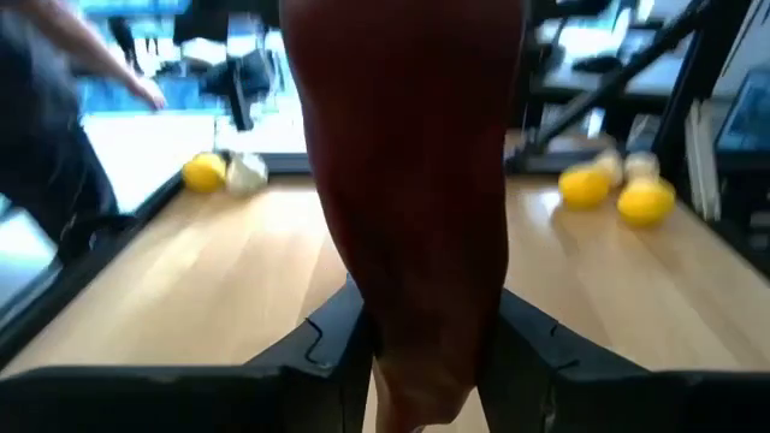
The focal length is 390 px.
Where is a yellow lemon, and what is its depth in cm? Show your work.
Pixel: (205, 172)
Endpoints: (182, 173), (225, 173)
Size in pixels = 225 - 182 = 43 px
Actual size ~ 6.2 cm
Distance from the camera = focal length * actual size / size in pixels = 390 * 6.2 / 43 = 56.2 cm
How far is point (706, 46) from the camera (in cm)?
47.2
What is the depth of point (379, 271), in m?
0.07
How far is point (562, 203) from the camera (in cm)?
52.3
